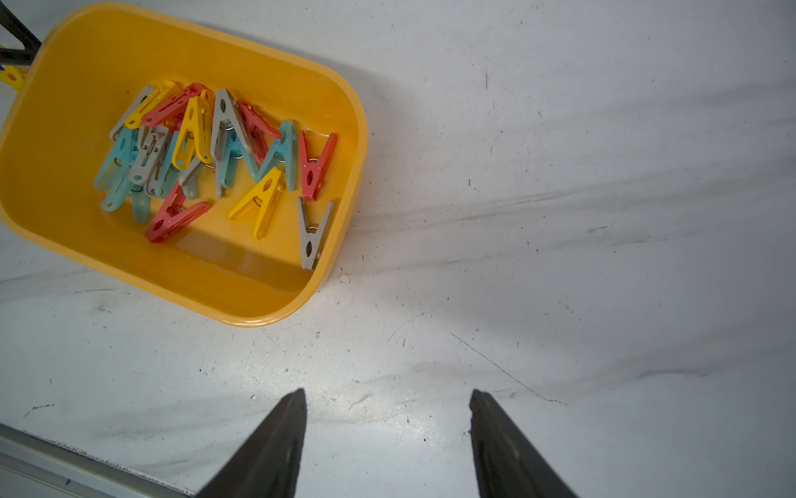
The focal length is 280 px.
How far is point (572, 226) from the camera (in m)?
0.226
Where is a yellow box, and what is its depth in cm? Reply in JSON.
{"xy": [236, 277], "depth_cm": 23.3}
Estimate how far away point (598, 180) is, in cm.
22.9
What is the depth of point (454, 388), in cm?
21.9
